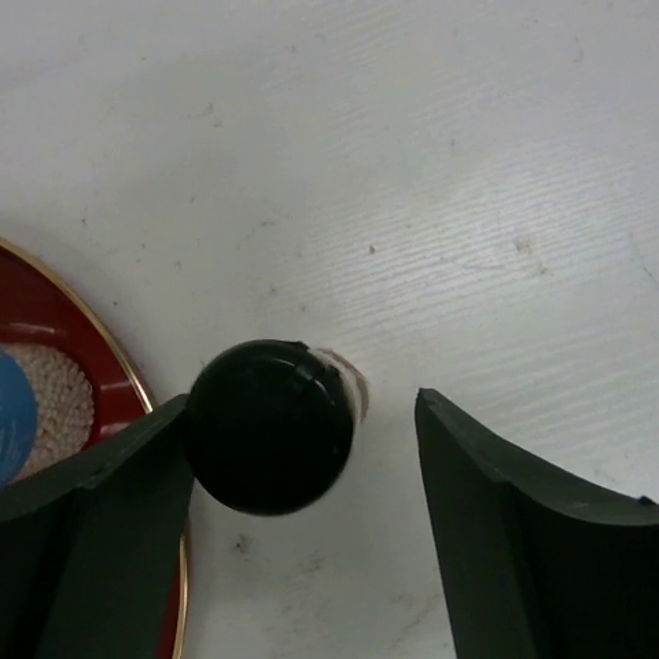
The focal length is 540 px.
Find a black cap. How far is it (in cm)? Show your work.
Location: (271, 429)
Opposite edges: (250, 514), (293, 342)
Span in pixels = sqrt((293 - 250)**2 + (514 - 342)**2) = 177 px
Actual span ~ 4.1 cm
Distance from the camera = focal length * actual span / span in pixels = 540 * 4.1 / 177 = 12.5 cm
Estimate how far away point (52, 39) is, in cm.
25.1
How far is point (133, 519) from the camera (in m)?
0.100
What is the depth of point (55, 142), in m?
0.249
